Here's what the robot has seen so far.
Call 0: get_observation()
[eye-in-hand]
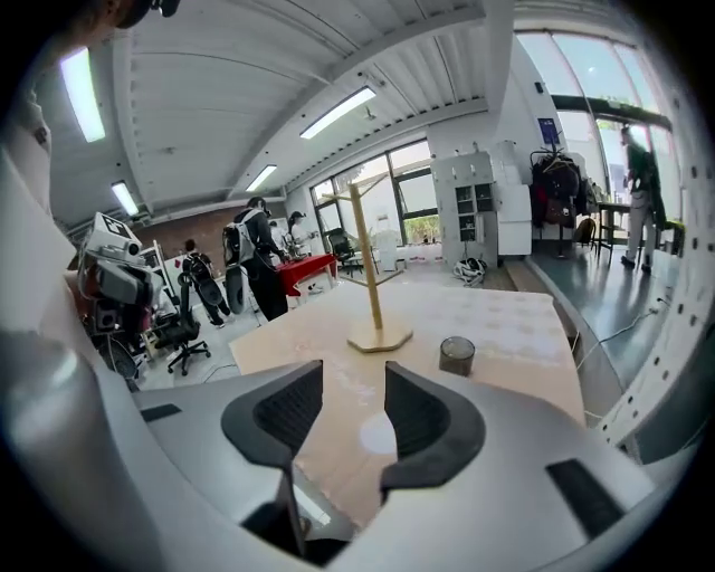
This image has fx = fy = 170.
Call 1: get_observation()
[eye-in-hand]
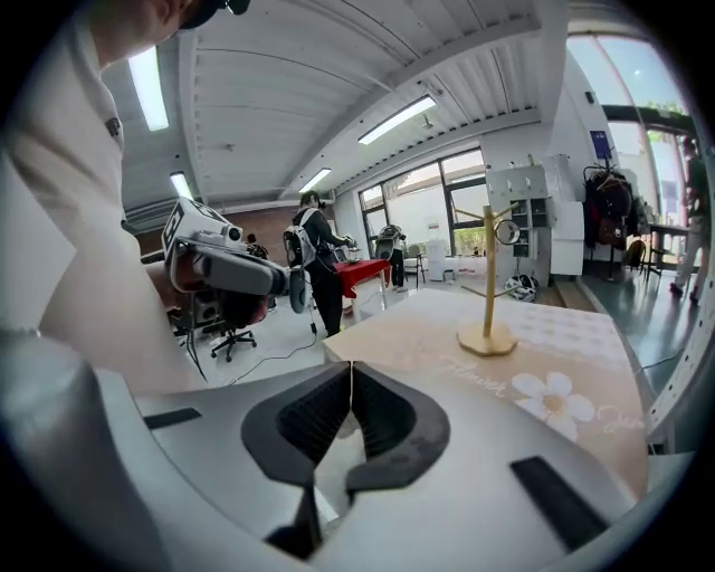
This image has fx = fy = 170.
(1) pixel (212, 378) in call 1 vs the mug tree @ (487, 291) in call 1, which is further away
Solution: Pixel (212, 378) in call 1
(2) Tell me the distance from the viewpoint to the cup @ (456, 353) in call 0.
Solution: 0.7 ft
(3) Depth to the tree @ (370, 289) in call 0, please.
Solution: 1.2 ft
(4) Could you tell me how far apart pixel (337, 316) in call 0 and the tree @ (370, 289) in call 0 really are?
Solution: 0.7 ft
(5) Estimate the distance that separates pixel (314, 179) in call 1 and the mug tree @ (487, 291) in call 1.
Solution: 12.3 ft
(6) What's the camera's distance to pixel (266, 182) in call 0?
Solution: 12.6 ft
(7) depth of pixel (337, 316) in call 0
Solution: 1.7 ft
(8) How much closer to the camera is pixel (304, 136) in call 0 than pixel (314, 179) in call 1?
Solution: 4.1 ft
